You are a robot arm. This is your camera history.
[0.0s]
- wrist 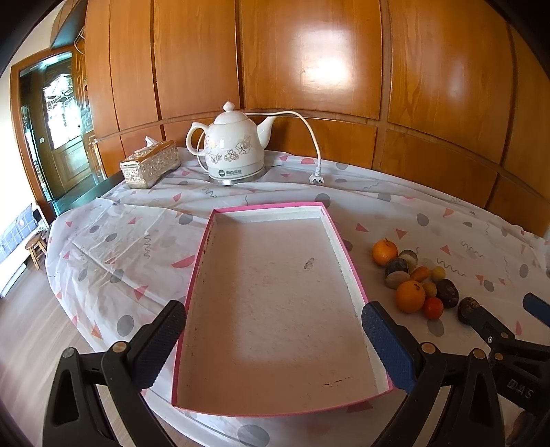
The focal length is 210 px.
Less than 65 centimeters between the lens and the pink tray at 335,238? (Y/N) Y
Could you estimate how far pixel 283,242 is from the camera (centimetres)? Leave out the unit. 31.8
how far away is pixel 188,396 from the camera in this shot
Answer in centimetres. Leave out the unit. 14.8
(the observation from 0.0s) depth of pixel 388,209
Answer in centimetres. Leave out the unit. 37.7
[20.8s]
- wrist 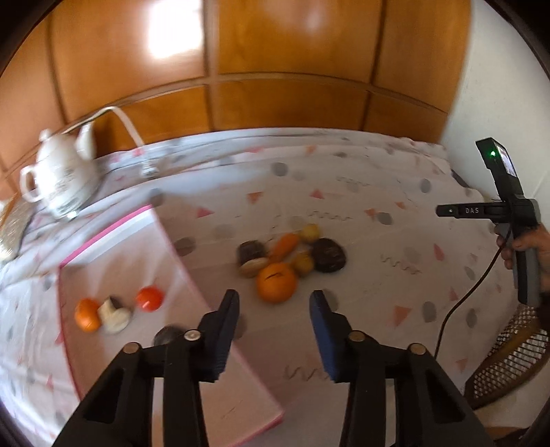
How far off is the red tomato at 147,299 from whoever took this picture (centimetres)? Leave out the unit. 18.3
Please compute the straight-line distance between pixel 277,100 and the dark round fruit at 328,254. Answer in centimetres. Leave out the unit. 37.1
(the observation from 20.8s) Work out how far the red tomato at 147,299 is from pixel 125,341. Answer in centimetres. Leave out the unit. 6.2
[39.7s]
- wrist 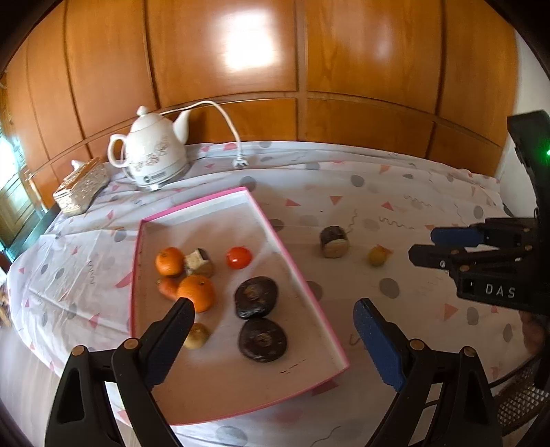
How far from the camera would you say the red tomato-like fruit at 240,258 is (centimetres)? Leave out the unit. 24.3
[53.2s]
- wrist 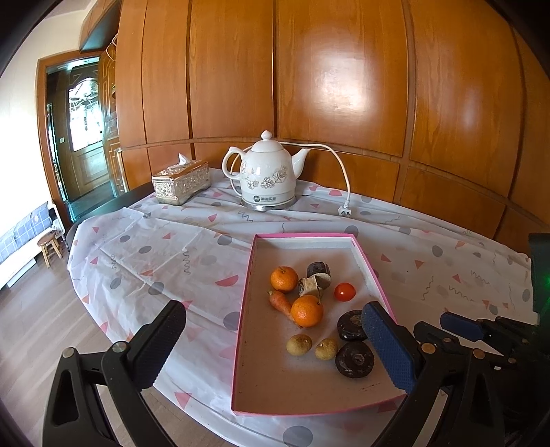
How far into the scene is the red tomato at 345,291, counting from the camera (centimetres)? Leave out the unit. 27.3
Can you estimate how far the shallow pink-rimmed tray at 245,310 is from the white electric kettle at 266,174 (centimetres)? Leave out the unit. 34.0
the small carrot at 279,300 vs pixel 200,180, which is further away pixel 200,180
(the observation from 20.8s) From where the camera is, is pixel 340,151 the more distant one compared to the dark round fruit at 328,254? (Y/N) Y
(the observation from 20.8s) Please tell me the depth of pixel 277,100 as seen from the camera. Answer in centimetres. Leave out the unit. 40.0
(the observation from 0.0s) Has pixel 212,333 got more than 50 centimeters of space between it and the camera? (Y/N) N
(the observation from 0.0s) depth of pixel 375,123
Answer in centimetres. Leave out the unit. 42.4
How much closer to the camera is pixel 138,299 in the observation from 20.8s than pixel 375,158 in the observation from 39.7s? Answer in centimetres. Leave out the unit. 27.7
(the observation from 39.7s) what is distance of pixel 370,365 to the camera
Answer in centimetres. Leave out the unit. 16.7
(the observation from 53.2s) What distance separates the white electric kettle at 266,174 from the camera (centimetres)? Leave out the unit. 49.1
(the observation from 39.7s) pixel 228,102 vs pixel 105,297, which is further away pixel 228,102
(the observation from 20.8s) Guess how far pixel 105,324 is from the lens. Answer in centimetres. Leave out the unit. 15.5
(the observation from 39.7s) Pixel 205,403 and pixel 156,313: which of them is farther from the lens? pixel 156,313
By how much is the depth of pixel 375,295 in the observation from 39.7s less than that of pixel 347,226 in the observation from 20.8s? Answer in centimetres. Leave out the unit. 7.5
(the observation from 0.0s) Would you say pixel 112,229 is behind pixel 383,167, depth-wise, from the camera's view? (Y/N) N
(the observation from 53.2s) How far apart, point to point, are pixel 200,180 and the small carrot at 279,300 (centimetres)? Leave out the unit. 52.8
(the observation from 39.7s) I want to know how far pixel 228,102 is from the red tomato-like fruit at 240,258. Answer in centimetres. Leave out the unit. 42.2
